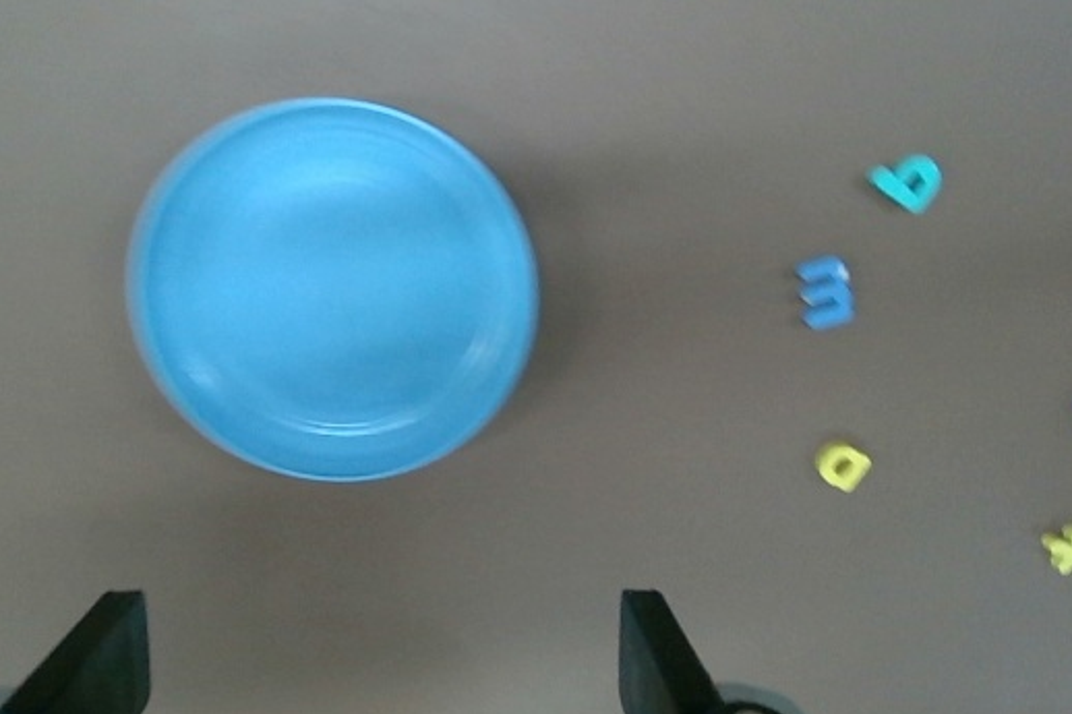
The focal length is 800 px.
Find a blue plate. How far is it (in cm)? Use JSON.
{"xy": [332, 270], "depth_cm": 41.4}
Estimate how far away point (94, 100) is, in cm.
39.0
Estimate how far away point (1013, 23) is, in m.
0.40
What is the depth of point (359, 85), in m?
0.39
